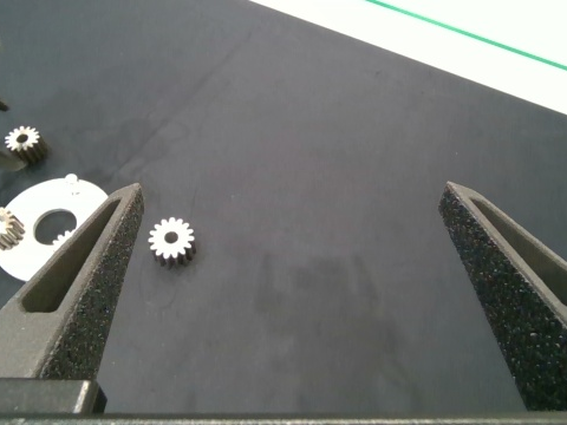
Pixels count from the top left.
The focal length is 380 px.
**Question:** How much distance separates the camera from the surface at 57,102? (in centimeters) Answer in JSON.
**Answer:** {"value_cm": 54.7}

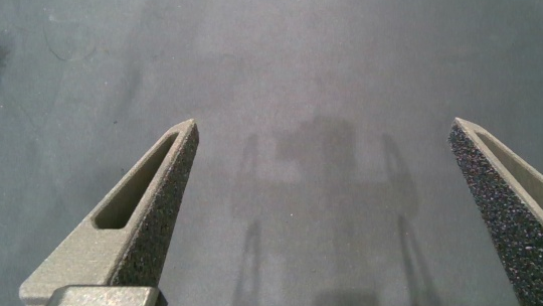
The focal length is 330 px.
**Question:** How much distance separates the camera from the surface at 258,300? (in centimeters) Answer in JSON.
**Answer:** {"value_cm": 21.6}

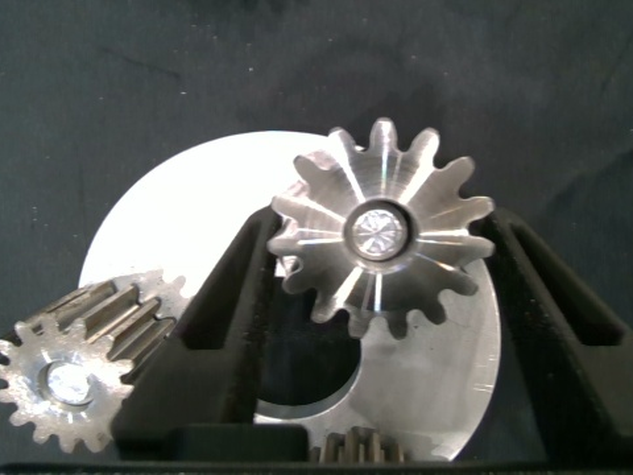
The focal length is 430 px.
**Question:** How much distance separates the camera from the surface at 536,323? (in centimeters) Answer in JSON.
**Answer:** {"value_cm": 8.4}

